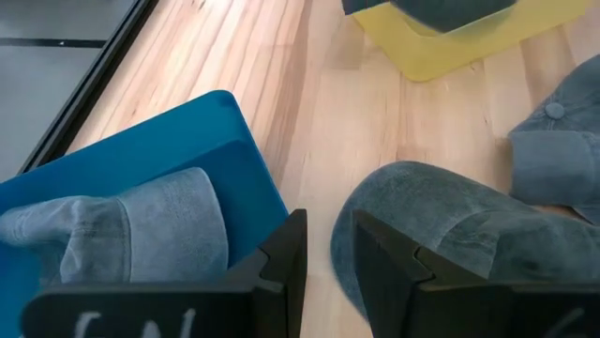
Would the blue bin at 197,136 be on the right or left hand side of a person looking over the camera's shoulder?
left
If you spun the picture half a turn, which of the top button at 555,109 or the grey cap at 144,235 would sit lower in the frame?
the top button
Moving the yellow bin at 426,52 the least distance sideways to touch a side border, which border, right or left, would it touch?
right
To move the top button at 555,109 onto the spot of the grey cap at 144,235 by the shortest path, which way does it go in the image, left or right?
left
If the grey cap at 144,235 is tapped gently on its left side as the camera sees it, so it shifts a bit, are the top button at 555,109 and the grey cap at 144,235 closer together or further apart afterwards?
closer together
